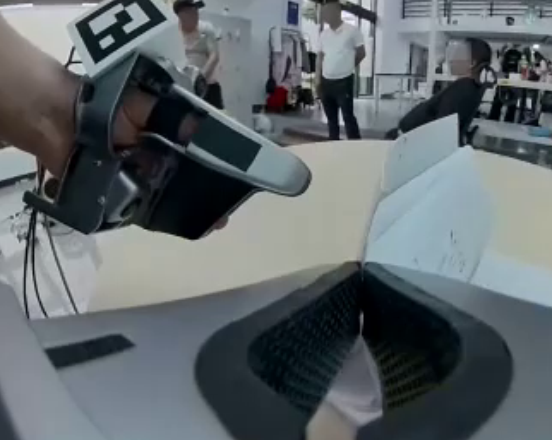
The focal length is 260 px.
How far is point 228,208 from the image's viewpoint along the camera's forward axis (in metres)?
0.199

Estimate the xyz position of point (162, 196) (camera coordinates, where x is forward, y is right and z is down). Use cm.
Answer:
(19.7, -8.4, -1.4)

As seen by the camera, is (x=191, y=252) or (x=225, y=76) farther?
(x=225, y=76)

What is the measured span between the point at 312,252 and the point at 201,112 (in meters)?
0.269

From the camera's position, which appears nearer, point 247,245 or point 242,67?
point 247,245

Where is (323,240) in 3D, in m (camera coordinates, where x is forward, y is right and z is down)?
(0.404, 0.070, 0.033)

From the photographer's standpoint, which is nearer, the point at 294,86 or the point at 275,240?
the point at 275,240

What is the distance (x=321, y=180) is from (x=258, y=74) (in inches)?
172.24

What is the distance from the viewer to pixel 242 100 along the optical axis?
12.592 feet

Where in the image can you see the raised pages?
[443,197]

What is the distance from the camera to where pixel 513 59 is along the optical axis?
190.0 centimetres

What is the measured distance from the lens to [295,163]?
0.173m

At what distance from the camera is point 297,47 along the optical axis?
4054mm

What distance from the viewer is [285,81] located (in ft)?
14.230

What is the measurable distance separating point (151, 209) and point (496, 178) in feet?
2.222

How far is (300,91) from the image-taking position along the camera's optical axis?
15.255 feet

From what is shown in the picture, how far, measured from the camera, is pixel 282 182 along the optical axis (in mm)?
173

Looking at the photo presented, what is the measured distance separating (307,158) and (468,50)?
1.286m
